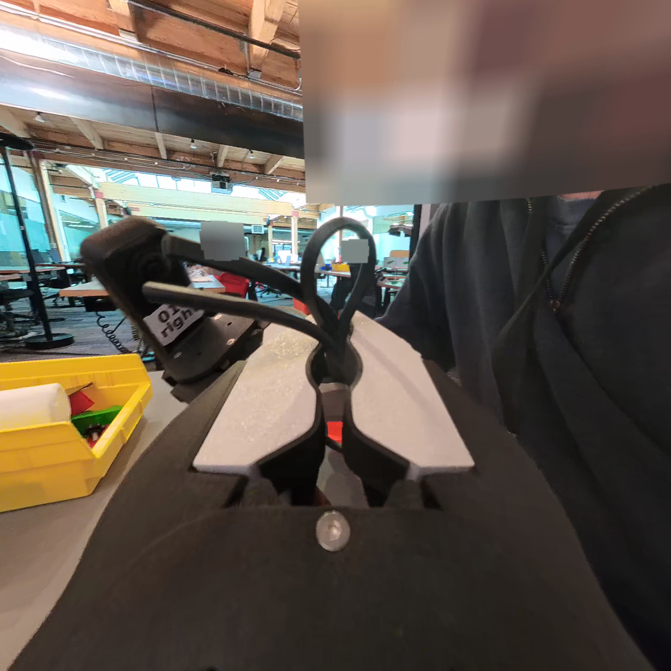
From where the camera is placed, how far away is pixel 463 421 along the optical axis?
0.239 ft

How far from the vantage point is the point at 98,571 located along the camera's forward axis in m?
0.05

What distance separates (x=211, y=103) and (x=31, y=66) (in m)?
1.66

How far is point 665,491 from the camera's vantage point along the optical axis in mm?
163

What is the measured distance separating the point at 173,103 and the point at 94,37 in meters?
0.81

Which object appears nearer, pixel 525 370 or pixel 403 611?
pixel 403 611

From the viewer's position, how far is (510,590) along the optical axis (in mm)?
42

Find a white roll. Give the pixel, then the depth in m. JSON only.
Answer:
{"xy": [33, 404], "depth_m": 0.325}

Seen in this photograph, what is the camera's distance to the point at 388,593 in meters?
0.04

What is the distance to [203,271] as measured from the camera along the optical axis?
232.6cm

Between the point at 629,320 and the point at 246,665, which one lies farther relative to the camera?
the point at 629,320

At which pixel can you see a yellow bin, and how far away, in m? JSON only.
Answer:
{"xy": [72, 435], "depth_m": 0.285}

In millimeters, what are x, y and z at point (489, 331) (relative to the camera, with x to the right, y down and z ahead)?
(153, -4, 279)

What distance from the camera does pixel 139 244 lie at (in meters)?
0.16

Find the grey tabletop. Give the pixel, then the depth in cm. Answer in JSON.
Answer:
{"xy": [43, 552], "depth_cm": 25.8}

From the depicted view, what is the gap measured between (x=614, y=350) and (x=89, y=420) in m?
0.60

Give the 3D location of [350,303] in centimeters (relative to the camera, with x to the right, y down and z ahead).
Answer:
(0.6, -1.2, 10.6)

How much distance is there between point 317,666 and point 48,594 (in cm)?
34.0

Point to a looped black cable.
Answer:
[337, 276]

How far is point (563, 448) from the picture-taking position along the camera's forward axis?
0.21 meters

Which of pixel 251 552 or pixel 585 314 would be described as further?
pixel 585 314
